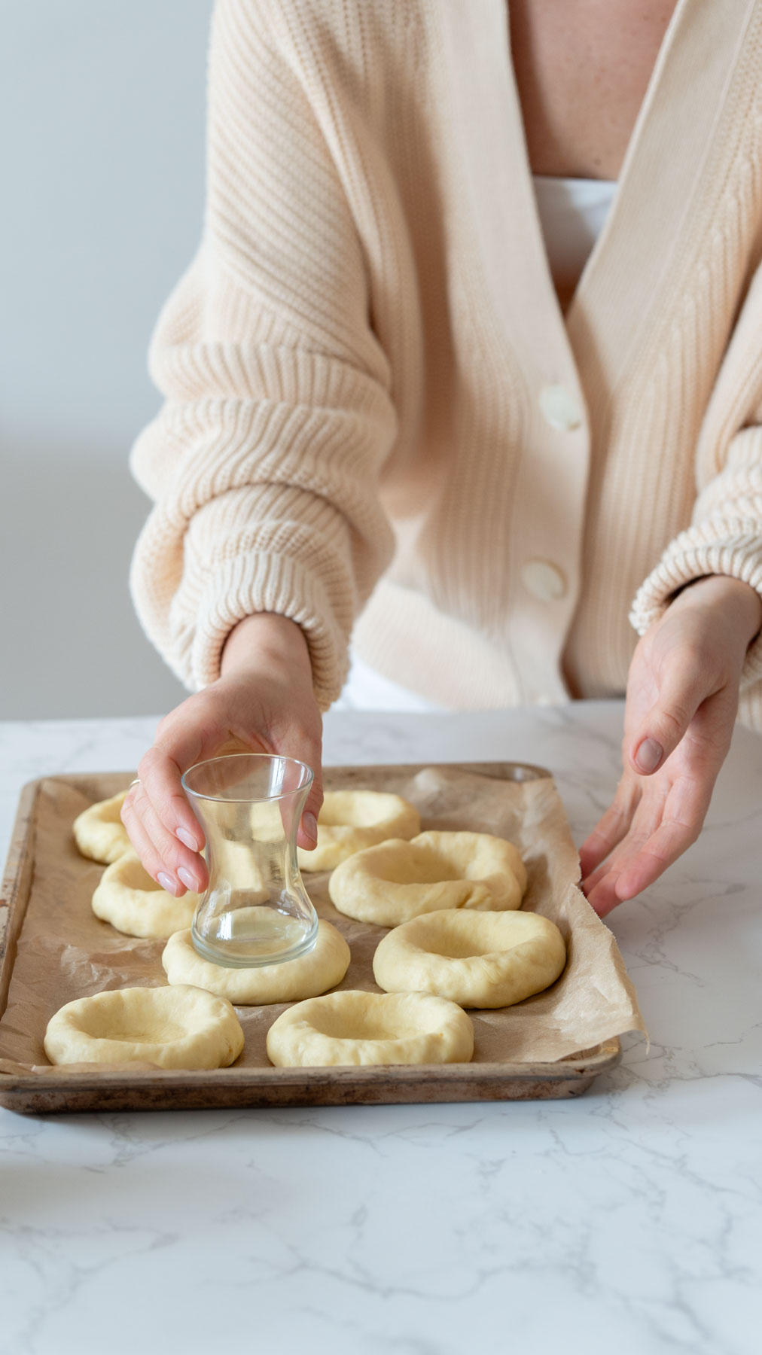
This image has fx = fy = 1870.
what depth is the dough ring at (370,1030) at 33.1 in
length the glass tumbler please 3.9 in
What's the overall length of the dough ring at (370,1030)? 3.5 in
